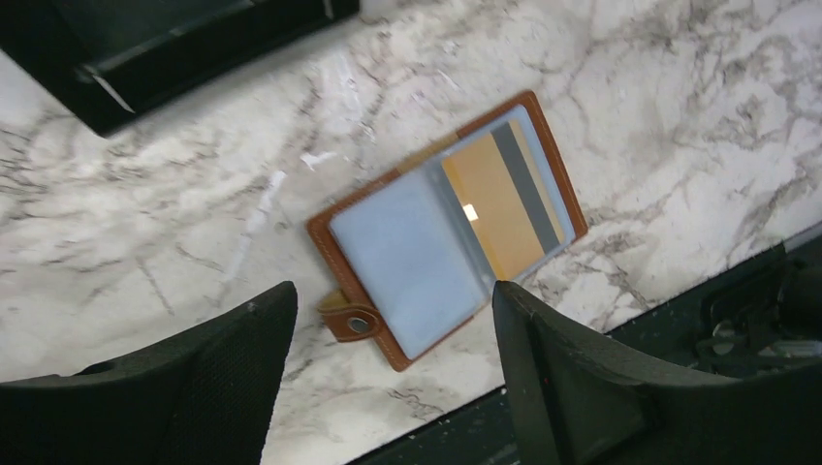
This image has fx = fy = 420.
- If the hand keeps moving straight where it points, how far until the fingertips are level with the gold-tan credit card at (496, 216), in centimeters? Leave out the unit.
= 8.7
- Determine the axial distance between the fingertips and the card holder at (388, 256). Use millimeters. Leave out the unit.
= 55
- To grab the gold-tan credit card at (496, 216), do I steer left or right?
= right
